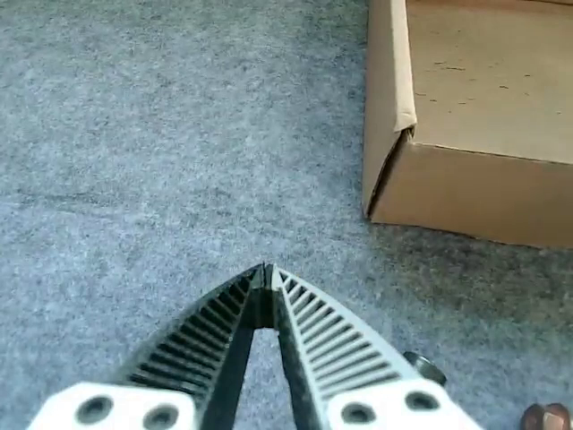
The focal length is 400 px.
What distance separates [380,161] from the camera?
15.5 cm

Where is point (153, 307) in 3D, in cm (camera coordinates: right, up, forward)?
(-5.5, -3.8, 16.7)

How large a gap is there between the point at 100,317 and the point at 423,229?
145 mm

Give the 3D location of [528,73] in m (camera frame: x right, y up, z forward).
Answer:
(0.140, 0.082, 0.234)

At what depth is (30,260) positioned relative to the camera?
178 millimetres

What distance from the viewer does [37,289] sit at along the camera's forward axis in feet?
0.56

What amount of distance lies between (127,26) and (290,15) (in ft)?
0.33

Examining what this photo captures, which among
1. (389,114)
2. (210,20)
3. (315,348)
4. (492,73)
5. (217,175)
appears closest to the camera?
(315,348)

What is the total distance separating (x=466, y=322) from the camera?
0.17m

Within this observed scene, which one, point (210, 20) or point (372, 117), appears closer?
point (372, 117)

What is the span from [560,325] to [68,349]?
0.20 meters

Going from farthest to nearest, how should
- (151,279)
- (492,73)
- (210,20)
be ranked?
(210,20)
(492,73)
(151,279)

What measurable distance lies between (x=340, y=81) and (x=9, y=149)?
7.05 inches

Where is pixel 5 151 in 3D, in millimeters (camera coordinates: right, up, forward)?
(-143, 32, 206)

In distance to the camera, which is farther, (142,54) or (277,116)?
(142,54)

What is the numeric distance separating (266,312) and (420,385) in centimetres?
5.2

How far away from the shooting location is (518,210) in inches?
6.22

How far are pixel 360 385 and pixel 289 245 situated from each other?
0.353 ft

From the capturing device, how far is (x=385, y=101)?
0.16m

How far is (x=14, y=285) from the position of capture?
6.79 inches

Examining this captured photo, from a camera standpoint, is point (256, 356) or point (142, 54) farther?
point (142, 54)

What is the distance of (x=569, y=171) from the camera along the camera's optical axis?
13.2 centimetres

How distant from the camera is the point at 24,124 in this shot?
0.21m
